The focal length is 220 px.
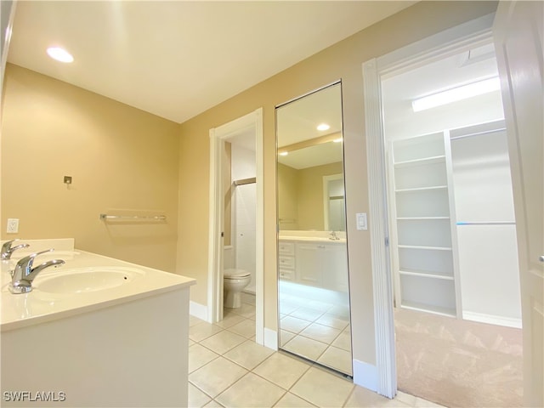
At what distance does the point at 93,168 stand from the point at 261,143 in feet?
5.60

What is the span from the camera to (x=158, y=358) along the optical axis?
0.83m

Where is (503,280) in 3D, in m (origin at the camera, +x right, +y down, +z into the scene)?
(2.41, 0.79, 2.30)

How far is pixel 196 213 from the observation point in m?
2.66

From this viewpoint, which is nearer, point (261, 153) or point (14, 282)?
point (14, 282)

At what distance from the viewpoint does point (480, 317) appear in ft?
7.65

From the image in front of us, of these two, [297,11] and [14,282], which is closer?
[14,282]

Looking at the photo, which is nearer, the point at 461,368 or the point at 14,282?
the point at 14,282

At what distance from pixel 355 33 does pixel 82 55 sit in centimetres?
211

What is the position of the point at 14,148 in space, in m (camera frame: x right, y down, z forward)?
(-2.09, -0.45, 1.80)

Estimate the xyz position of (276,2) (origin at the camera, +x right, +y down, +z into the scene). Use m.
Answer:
(0.03, -1.24, 1.35)

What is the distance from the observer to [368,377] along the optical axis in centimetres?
141

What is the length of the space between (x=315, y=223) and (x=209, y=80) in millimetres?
1683

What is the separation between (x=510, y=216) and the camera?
2312 mm

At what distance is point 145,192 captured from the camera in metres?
2.59

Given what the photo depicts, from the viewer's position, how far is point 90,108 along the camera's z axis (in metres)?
2.21

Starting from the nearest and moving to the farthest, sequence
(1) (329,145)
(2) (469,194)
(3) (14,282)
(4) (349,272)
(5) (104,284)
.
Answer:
(3) (14,282), (5) (104,284), (4) (349,272), (1) (329,145), (2) (469,194)

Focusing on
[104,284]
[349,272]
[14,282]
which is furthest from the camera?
[349,272]

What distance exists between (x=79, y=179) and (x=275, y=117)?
1965 mm

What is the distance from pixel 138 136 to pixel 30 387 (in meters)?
2.55

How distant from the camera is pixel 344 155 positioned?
1604 millimetres

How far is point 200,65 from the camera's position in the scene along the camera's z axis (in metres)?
1.89

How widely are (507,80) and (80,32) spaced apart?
258cm
